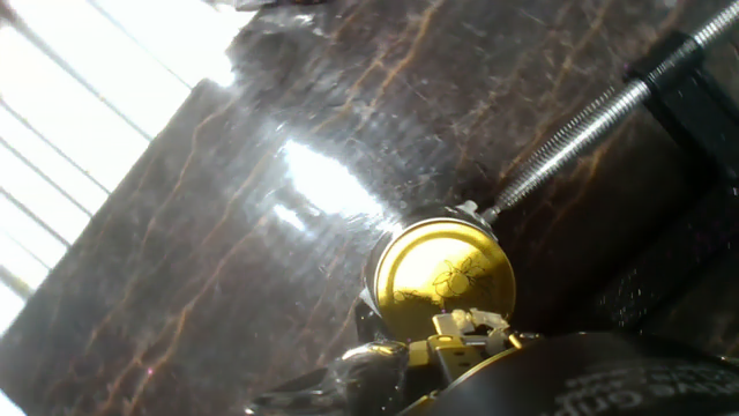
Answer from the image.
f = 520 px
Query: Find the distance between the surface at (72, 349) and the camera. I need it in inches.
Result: 14.2 in
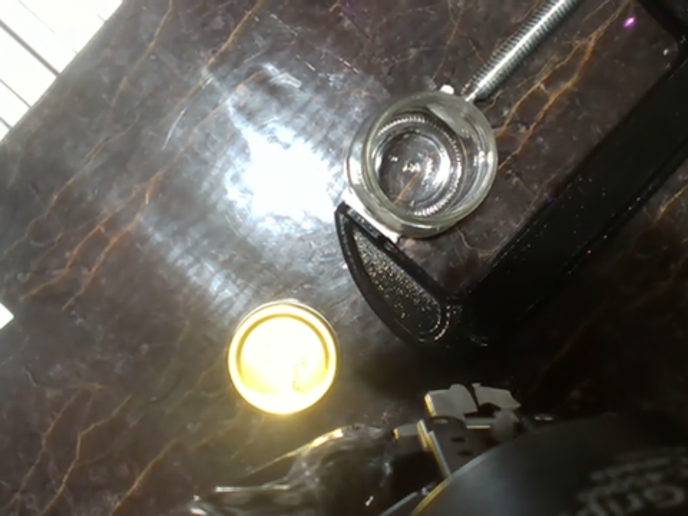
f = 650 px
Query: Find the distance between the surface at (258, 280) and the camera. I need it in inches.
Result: 16.7 in
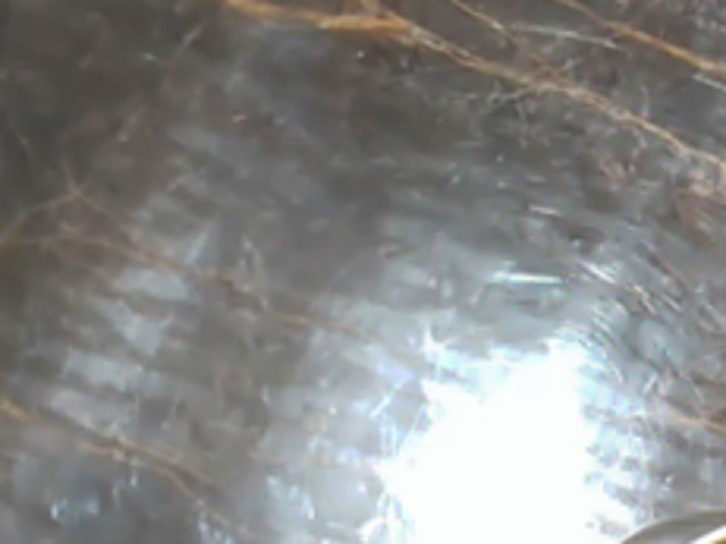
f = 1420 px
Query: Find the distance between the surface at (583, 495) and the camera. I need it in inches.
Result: 11.3 in
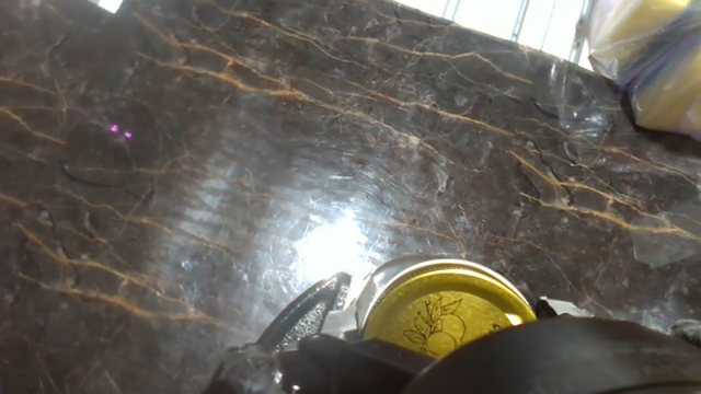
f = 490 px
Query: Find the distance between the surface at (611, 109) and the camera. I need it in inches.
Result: 13.1 in
